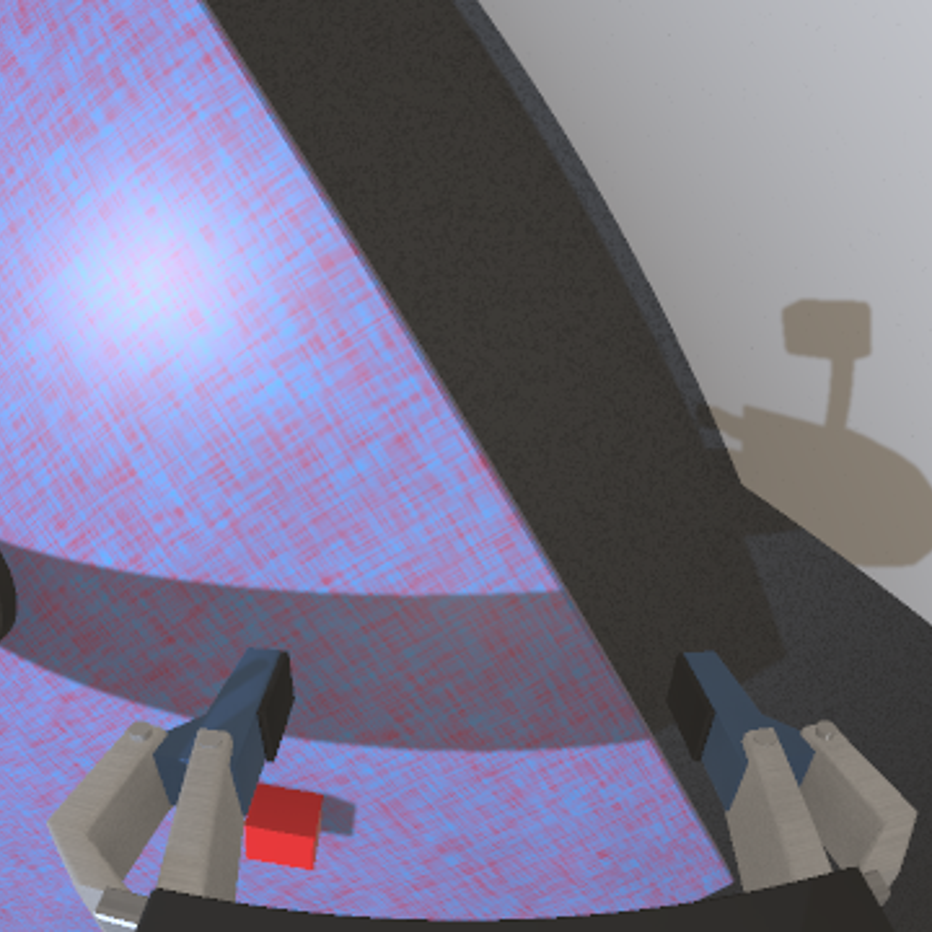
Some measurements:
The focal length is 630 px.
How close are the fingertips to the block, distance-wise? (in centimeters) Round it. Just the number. 25
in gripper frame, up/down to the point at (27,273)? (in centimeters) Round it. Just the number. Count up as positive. 11
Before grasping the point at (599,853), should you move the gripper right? Yes
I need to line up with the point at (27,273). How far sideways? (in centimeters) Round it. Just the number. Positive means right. -22
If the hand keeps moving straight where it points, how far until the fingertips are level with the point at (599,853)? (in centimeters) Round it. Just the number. 15
